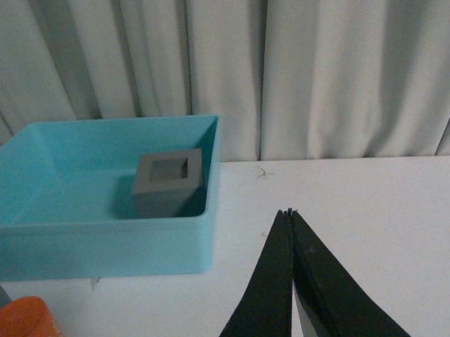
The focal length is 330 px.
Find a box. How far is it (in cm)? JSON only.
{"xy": [65, 205], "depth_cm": 50.7}
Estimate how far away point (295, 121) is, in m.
0.543
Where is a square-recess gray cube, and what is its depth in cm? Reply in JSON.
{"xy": [168, 177], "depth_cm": 43.7}
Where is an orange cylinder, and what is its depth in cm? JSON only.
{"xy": [27, 316], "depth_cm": 27.1}
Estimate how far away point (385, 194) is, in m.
0.510
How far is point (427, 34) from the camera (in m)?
0.454
